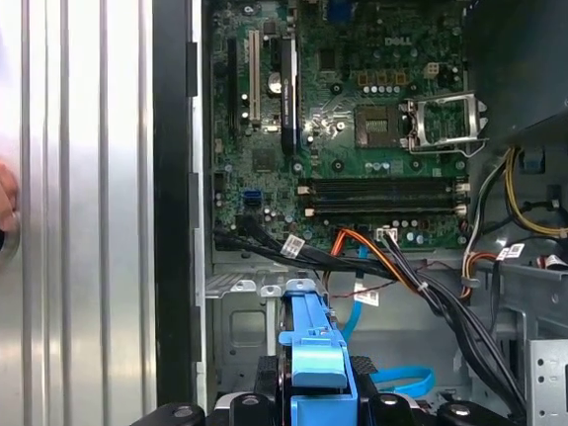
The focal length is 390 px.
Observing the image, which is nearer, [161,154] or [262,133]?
[161,154]

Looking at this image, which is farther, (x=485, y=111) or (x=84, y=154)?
(x=84, y=154)

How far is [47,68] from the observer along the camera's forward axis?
404mm

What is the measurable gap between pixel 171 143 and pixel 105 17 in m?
0.276

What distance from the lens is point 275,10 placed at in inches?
15.21

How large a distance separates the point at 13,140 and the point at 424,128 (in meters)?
0.410

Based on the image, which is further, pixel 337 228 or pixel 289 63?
pixel 337 228

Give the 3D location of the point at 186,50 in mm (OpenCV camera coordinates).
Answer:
(-55, -91, 223)

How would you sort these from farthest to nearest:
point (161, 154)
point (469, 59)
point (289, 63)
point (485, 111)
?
1. point (469, 59)
2. point (485, 111)
3. point (289, 63)
4. point (161, 154)

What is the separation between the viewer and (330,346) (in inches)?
5.46

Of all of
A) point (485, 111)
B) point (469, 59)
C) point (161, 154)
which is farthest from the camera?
point (469, 59)

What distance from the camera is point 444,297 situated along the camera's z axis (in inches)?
12.31

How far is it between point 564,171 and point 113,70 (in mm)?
467

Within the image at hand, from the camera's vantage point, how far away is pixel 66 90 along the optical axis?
0.403 meters

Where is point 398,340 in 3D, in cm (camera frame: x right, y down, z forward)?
(11.5, 12.8, 38.9)

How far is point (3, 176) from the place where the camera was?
38.2cm

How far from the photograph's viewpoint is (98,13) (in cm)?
40.7

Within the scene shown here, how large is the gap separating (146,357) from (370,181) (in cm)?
28.2

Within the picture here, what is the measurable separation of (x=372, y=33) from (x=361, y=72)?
1.63 inches

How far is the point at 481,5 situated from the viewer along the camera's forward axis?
36.1 centimetres

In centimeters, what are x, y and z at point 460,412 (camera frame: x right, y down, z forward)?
(4.9, 5.6, 10.7)

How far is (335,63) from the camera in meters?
0.384

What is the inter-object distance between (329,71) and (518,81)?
0.163 m
